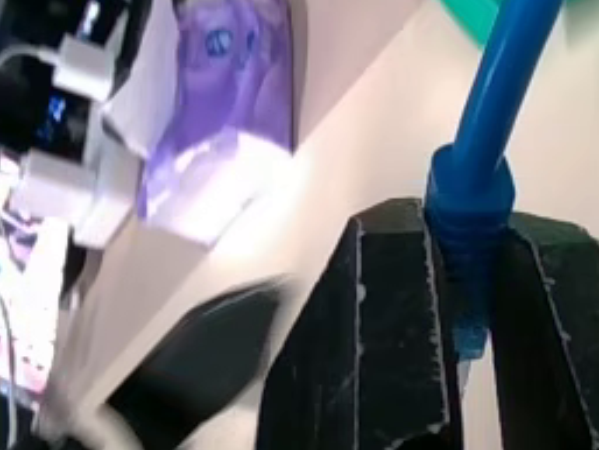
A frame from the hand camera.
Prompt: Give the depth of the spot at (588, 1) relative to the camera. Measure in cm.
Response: 26.9 centimeters

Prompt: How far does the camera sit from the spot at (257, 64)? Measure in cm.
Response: 46.8 centimeters

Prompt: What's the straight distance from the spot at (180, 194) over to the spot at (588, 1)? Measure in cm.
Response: 24.9 centimeters

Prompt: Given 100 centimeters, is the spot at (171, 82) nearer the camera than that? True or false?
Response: true

